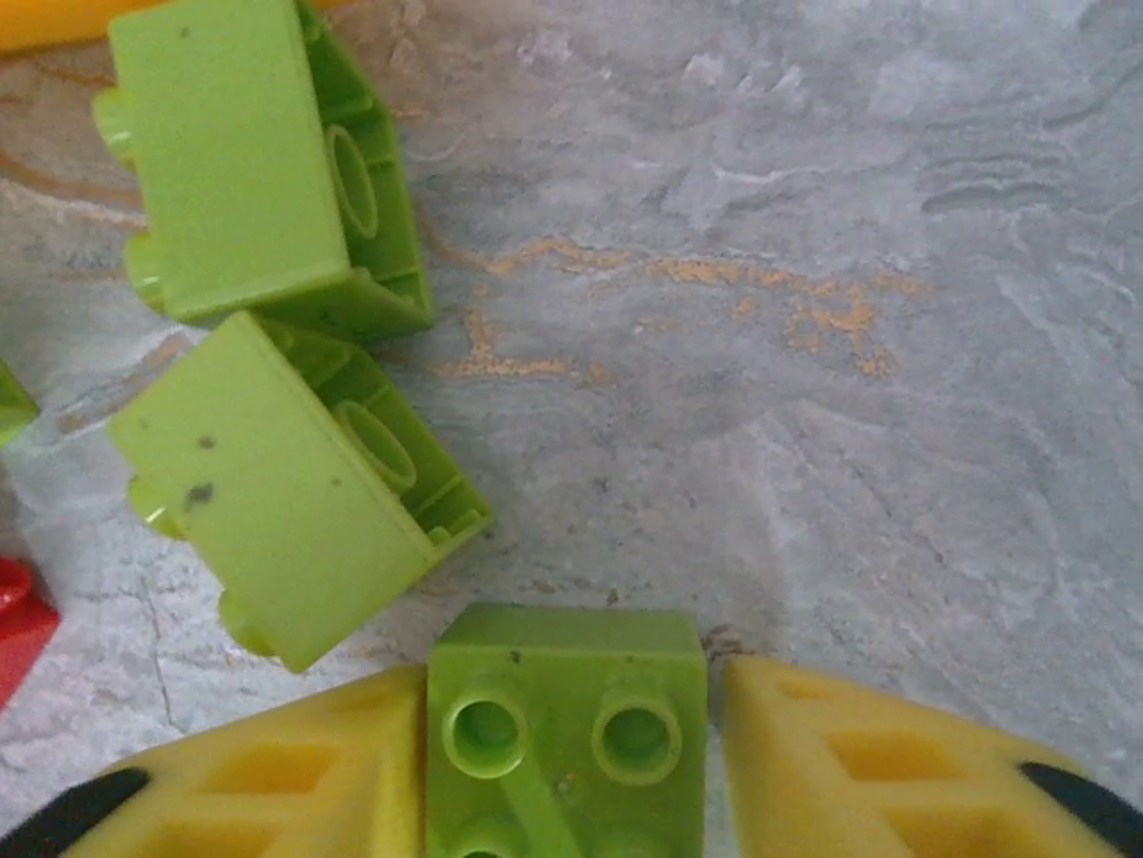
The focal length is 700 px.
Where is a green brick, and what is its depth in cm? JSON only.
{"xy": [563, 715], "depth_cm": 7.7}
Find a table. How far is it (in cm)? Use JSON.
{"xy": [858, 358], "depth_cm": 9.4}
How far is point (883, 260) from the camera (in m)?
0.094
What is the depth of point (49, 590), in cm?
10.2
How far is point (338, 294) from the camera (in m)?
0.071
